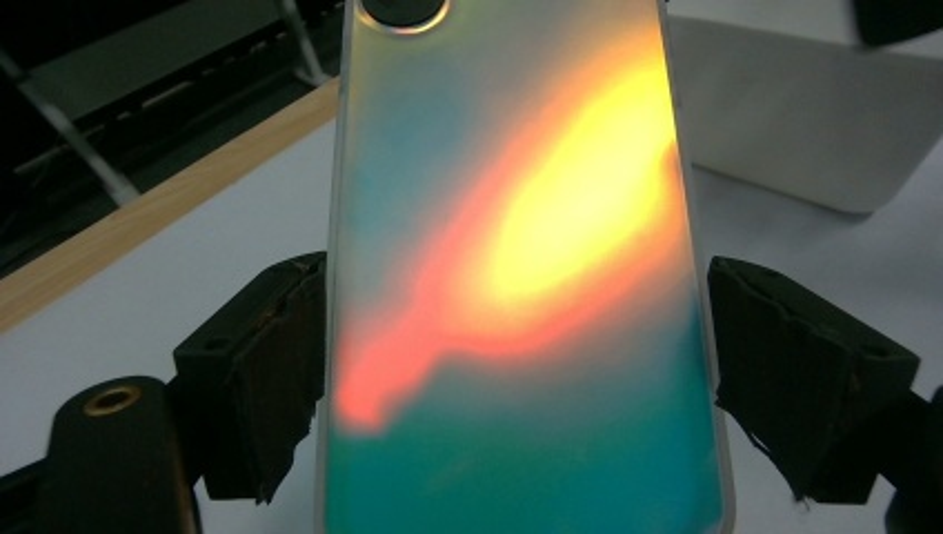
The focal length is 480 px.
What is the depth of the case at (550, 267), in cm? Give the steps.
Physical size ≈ 6.5 cm
Endpoints: (328, 267), (697, 267)
Apparent size = 697 - 328 = 369 px
Distance = focal length · physical size / apparent size = 480 · 6.5 / 369 = 8.5 cm
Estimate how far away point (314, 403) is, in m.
0.08
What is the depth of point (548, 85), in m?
0.09
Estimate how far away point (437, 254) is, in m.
0.08
